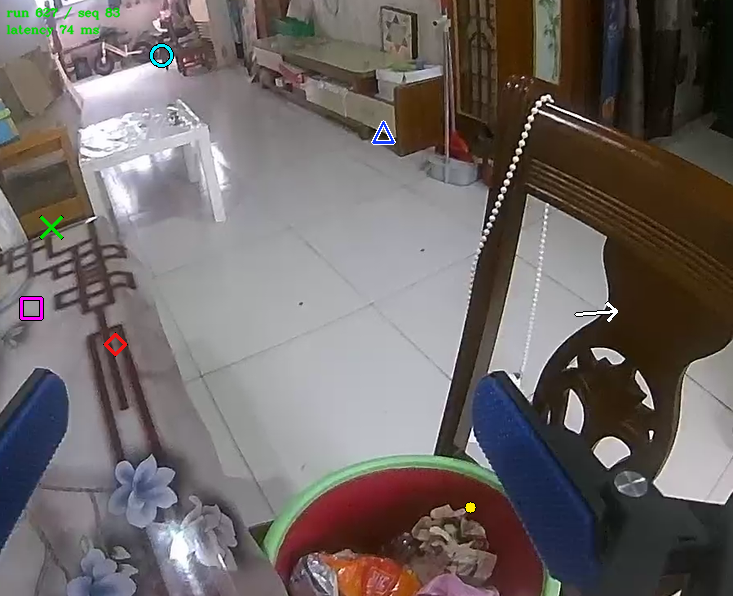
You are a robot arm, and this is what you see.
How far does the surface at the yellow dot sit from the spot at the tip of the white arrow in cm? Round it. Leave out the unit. 22
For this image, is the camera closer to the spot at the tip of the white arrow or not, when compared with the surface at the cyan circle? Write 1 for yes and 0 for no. 1
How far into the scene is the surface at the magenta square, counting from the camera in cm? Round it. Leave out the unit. 50
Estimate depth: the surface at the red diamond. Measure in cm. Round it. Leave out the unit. 46
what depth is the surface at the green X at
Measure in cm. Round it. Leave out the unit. 185
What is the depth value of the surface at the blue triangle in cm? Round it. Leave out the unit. 255
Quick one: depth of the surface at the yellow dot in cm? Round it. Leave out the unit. 45
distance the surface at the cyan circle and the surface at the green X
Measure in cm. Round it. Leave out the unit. 358
